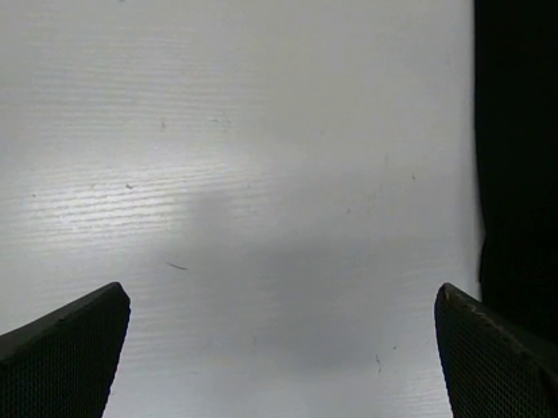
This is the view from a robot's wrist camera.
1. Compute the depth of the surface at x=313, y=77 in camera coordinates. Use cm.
34.5 centimeters.
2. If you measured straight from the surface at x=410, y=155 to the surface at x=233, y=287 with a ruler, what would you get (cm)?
14.6 centimeters.
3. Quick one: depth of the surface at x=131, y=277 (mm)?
329 millimeters.
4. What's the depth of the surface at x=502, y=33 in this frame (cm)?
36.1 centimeters.
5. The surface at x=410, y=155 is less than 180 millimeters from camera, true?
No.
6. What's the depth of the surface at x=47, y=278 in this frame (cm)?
32.2 centimeters.
